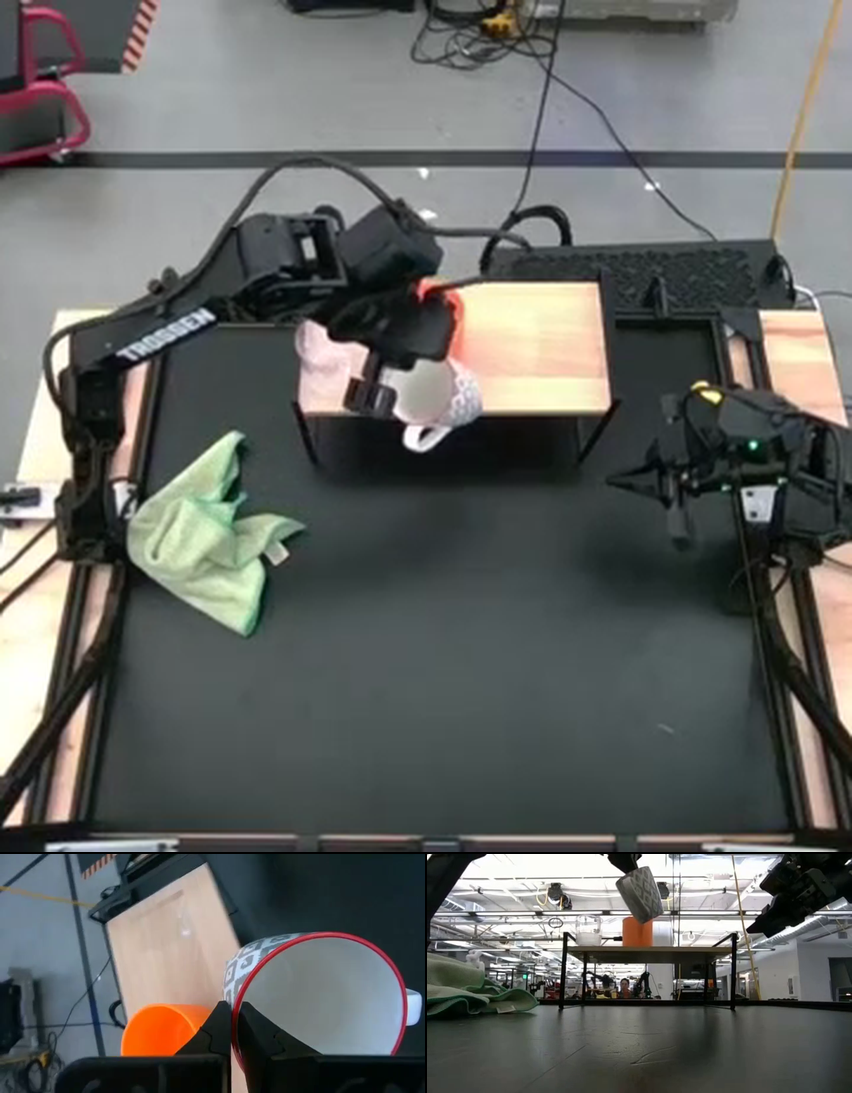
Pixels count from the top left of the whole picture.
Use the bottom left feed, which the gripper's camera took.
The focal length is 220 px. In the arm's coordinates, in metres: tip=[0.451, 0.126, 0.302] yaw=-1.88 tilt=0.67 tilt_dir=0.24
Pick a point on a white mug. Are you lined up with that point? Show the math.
White mug: pixel (318, 997)
Where the gripper would land if lowered vertically: (285, 1018)
Gap right in the picture ≈ 0.042 m
Gap up in the picture ≈ 0.010 m
Picture right, in the arm's axes = (cos(yaw), sin(yaw)) = (cos(-1.88), sin(-1.88)) = (-0.304, -0.953)
Picture up, in the arm's axes = (-sin(yaw), cos(yaw)) = (0.953, -0.304)
Move = gap right × picture right + gap up × picture up = 0.042 × (-0.304, -0.953) + 0.010 × (0.953, -0.304) = (-0.003, -0.043) m
Goal = tip + move = (0.451, 0.126) + (-0.003, -0.043) = (0.448, 0.083) m
Length of the move = √((-0.003)² + (-0.043)²) = 0.043 m
Lined up (within 0.02 m)? 0.043 ≥ 0.02, so no
